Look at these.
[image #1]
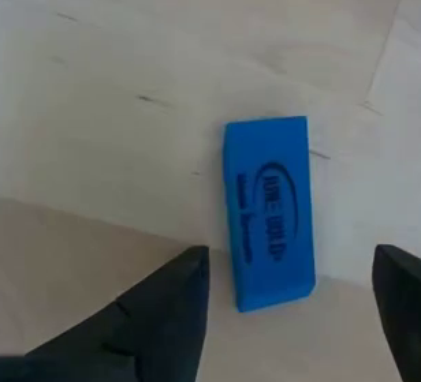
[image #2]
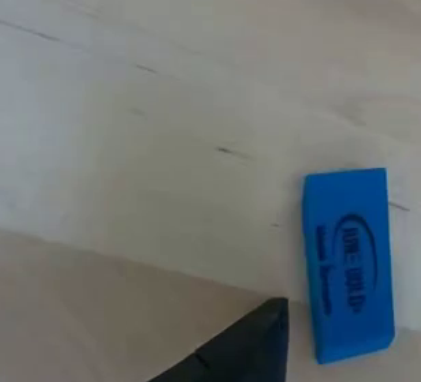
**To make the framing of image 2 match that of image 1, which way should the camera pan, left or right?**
right

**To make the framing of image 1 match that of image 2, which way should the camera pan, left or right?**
left

